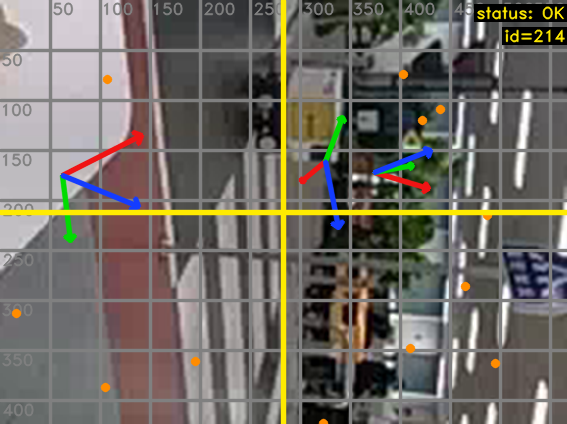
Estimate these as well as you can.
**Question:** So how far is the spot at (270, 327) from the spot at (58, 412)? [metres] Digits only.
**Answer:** 4.64

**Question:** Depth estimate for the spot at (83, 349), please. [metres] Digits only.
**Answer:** 2.50

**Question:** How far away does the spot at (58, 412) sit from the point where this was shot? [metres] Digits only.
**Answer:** 2.32

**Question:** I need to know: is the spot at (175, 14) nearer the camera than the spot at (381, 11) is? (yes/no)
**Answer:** yes

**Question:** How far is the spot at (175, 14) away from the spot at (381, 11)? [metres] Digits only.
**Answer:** 5.58

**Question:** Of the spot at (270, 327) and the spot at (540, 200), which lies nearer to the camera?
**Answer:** spot at (270, 327)

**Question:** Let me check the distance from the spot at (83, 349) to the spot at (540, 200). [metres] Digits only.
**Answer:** 6.44

